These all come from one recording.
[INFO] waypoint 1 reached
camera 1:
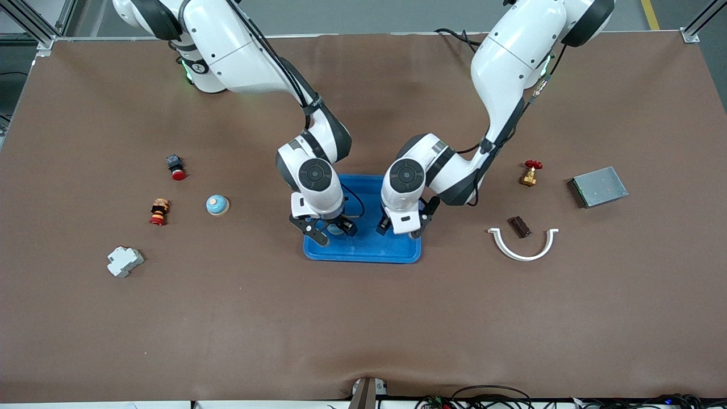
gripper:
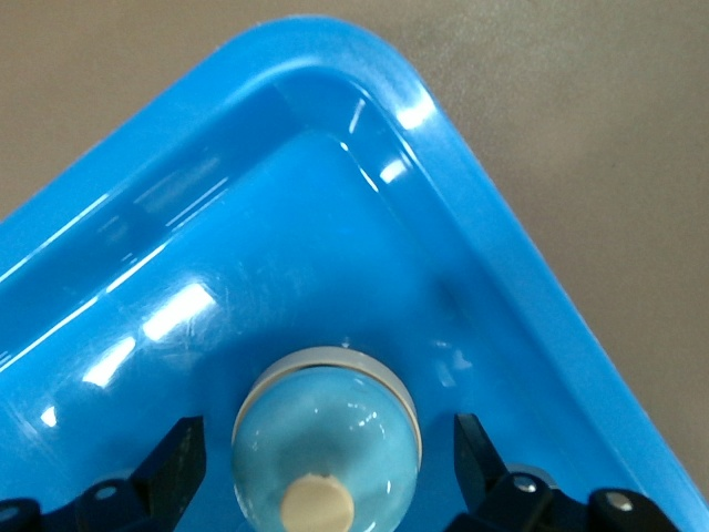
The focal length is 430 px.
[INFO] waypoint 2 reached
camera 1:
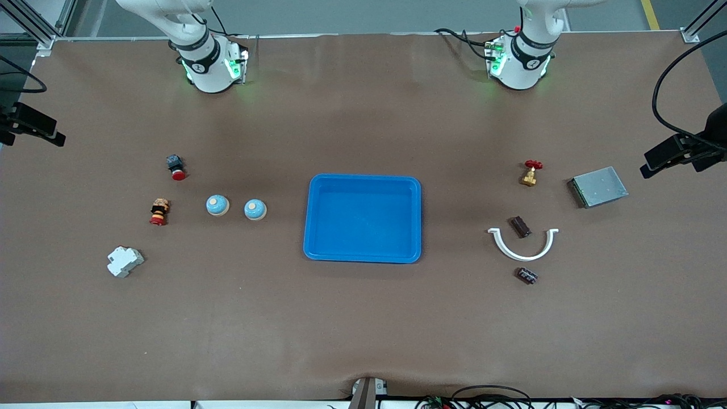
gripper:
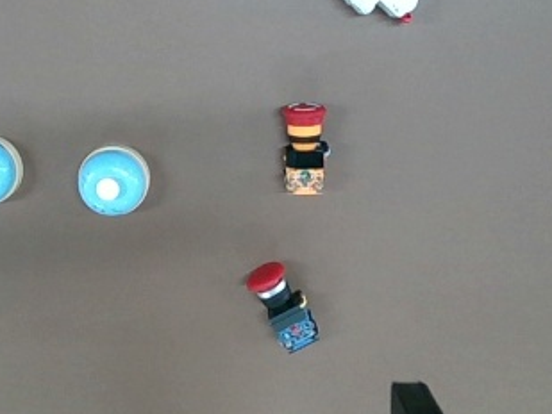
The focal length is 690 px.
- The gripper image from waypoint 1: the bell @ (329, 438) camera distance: 12.1 cm
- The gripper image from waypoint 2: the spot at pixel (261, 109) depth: 61.8 cm
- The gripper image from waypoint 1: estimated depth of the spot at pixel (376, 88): 11.2 cm
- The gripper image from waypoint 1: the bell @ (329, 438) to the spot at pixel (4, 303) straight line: 10.3 cm
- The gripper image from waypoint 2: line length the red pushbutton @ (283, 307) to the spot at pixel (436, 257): 15.1 cm
